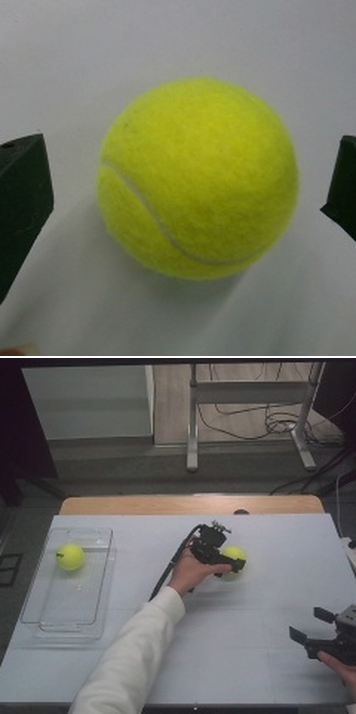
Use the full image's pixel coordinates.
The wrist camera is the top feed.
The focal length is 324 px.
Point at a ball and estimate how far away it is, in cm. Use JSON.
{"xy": [197, 179], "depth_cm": 7.9}
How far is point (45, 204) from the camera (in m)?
0.090
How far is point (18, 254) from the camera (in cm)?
7.7
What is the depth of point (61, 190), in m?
0.131
